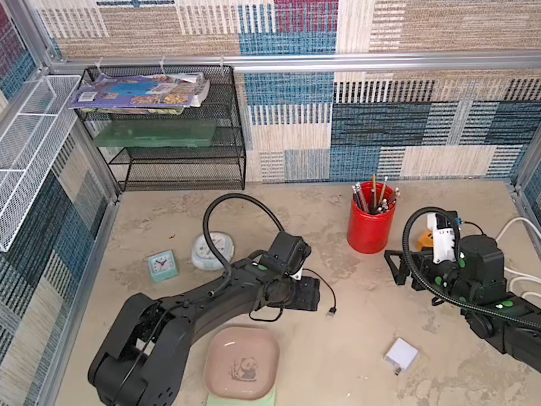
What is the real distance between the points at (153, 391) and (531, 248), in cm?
98.7
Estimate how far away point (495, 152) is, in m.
1.203
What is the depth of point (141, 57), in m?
0.946
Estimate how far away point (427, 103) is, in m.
1.081
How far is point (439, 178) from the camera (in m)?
1.273
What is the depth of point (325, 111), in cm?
108.9
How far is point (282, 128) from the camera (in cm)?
112.4
